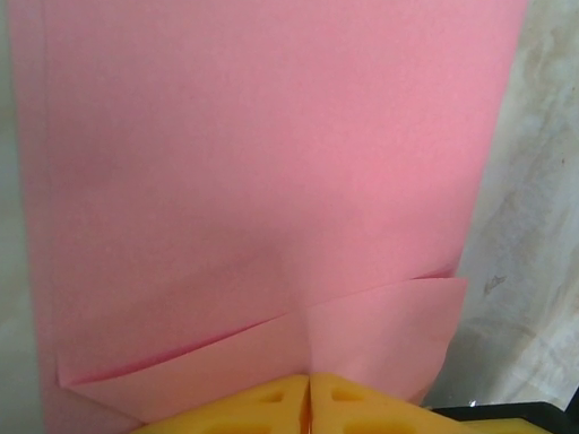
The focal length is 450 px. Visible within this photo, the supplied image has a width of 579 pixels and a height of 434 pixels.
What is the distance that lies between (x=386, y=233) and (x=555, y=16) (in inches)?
2.96

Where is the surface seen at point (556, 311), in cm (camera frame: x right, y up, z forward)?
(12.3, -4.3, 19.8)

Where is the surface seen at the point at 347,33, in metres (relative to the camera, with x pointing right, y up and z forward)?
(0.009, 0.029, 0.070)

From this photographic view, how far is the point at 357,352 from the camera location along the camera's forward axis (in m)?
0.100

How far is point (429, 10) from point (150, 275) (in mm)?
66

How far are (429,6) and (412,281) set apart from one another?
60mm

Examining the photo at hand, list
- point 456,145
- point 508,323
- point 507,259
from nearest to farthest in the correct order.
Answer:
1. point 456,145
2. point 507,259
3. point 508,323

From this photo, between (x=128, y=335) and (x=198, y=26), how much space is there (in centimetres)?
4.2

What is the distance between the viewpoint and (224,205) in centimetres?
6.5

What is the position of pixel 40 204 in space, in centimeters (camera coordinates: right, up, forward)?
(-2.8, 0.1, 5.0)

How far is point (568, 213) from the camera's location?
0.165 m

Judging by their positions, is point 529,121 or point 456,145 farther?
point 529,121

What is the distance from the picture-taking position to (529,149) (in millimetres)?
126

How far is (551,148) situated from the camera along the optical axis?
0.447 feet

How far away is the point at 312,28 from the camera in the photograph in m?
0.066

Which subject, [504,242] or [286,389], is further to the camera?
[504,242]

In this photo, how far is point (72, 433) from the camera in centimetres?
6.1

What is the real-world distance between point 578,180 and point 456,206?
8.5 centimetres

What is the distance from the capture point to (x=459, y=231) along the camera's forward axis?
11.4 centimetres

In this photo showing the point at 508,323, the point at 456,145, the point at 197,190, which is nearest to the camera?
the point at 197,190

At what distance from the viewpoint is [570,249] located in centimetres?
18.1
